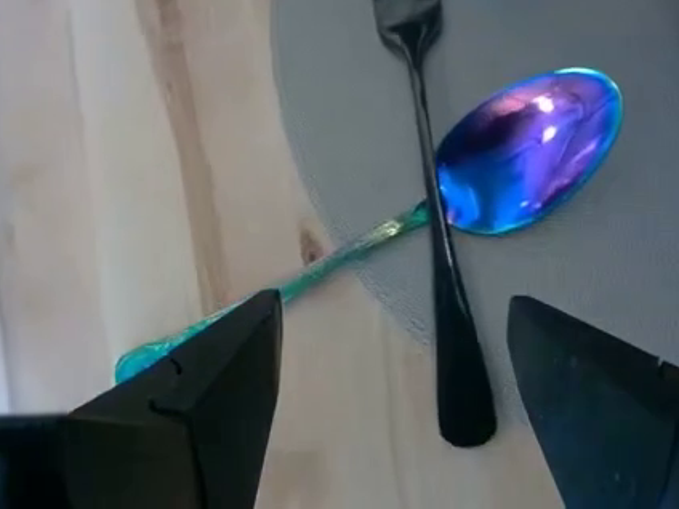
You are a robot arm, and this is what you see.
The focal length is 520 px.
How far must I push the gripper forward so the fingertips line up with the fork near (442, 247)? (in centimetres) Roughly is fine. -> 7
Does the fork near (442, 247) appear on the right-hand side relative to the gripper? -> yes
